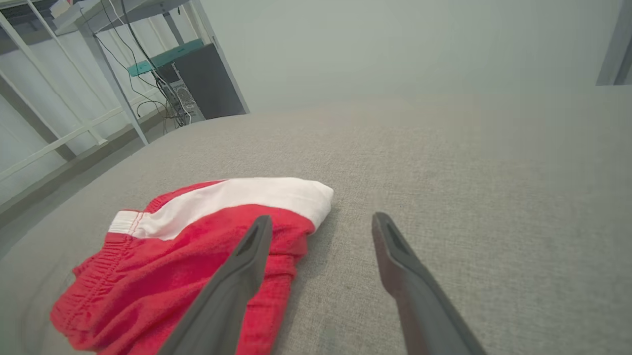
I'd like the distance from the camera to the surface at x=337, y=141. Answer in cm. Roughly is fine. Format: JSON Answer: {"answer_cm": 32}
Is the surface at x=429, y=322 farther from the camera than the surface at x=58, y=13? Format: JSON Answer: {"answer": false}
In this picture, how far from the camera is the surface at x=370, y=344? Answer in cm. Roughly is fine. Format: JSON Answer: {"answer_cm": 13}
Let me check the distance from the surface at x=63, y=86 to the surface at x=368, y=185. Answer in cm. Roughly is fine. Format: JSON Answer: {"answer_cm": 206}
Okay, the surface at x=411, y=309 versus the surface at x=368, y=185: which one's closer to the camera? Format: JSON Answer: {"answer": "surface at x=411, y=309"}
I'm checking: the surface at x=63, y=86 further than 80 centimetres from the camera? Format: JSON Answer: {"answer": true}
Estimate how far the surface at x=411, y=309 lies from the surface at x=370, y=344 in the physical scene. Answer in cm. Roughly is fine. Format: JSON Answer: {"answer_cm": 8}
